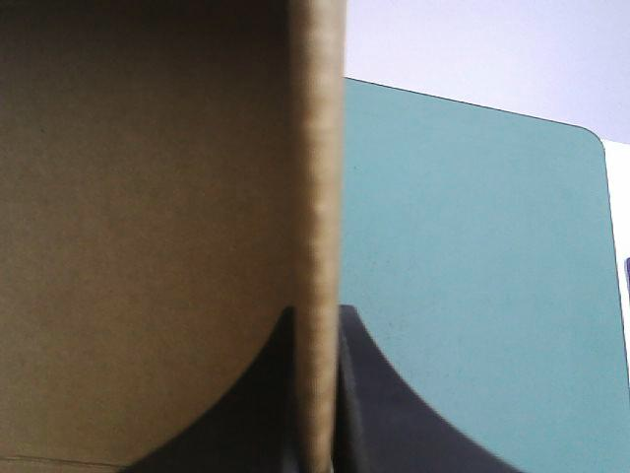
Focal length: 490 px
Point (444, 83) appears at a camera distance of 67 centimetres.
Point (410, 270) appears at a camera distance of 53 centimetres.
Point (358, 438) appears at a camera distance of 7 centimetres.
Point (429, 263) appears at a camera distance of 53 centimetres.
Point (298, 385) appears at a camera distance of 8 centimetres.
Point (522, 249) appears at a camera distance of 55 centimetres.
